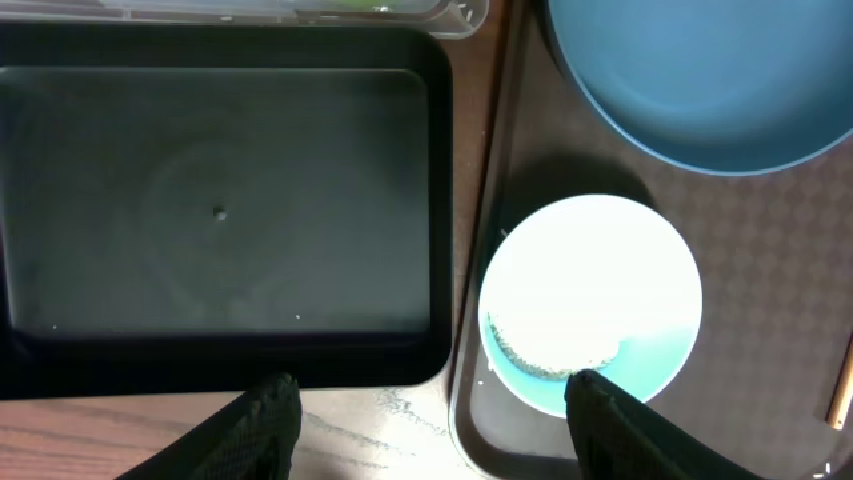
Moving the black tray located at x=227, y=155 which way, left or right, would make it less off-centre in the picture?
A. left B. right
B.
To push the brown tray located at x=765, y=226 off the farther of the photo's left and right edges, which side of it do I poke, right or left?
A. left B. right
B.
